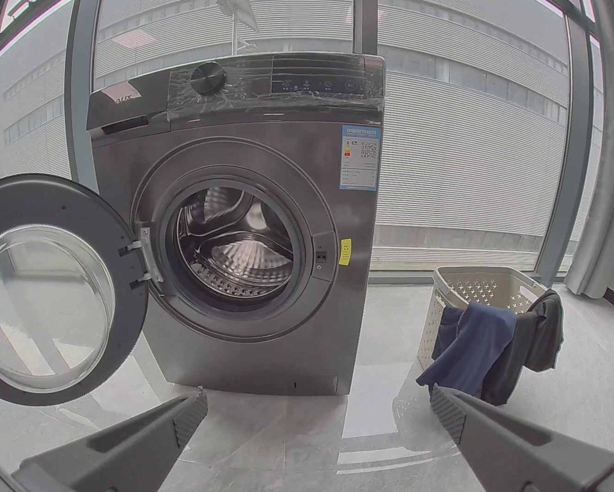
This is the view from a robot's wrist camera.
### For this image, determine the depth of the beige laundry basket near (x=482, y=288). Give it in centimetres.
roughly 73.5 centimeters

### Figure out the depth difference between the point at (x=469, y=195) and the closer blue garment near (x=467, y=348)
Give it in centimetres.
roughly 71.9 centimeters

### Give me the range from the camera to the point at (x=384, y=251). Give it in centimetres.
roughly 132.9 centimeters

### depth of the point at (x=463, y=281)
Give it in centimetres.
roughly 72.4 centimeters

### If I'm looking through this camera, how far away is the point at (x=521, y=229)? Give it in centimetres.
roughly 126.6 centimeters

